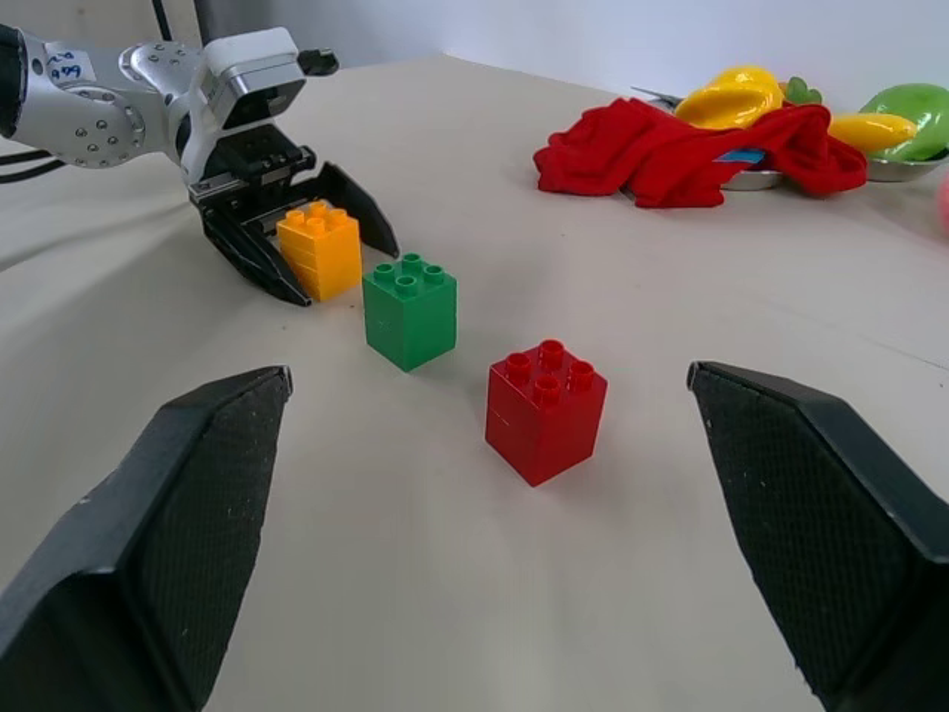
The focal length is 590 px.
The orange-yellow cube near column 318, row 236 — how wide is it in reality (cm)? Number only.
4.1

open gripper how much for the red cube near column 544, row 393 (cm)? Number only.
4.9

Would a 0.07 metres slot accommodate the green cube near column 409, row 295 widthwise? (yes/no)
yes

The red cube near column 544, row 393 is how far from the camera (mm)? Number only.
192

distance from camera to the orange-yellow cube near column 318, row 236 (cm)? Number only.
29.5

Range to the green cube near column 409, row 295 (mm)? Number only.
251

